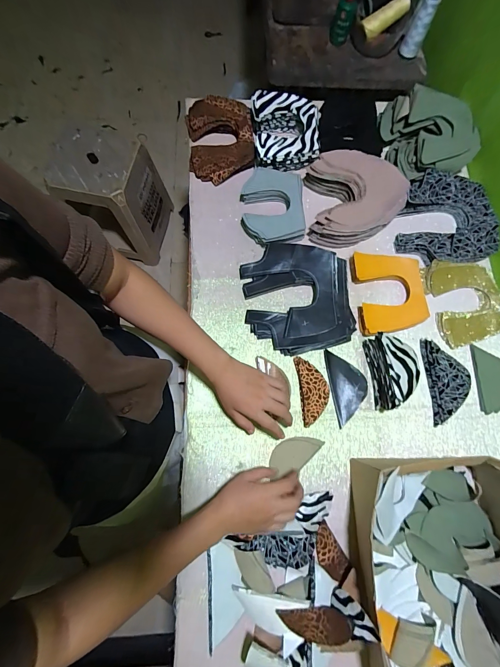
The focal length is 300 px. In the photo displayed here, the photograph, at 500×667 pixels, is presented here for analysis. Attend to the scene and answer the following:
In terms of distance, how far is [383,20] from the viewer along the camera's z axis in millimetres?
695

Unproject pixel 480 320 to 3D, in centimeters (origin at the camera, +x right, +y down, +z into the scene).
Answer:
(42.9, -2.5, 56.4)

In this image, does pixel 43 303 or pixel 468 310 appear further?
pixel 468 310

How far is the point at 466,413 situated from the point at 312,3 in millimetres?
993

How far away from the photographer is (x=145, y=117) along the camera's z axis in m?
1.550

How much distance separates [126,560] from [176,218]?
4.265 ft

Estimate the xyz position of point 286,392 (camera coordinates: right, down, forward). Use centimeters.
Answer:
(5.7, 9.3, 47.9)

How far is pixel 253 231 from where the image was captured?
57.7 centimetres

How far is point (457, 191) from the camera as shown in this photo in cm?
60.9

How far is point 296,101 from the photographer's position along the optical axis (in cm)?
61.8

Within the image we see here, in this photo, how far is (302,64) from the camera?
74.8 centimetres

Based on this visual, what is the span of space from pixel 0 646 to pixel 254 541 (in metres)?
0.318

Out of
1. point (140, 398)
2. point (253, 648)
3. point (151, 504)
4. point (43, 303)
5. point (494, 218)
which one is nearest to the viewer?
point (43, 303)

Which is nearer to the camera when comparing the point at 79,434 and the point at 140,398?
the point at 79,434

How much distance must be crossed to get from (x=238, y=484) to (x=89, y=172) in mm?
1076

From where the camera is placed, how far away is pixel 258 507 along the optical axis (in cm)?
41.6

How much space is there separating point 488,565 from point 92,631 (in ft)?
1.681

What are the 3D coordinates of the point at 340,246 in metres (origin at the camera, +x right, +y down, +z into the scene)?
(0.178, -0.173, 0.600)

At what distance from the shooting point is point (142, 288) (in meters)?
0.396

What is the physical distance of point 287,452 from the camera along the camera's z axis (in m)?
0.509

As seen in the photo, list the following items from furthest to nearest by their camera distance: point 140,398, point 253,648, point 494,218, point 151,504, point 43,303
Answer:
point 494,218
point 151,504
point 253,648
point 140,398
point 43,303

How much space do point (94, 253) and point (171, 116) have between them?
159.2 centimetres

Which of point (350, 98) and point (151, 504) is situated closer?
point (151, 504)
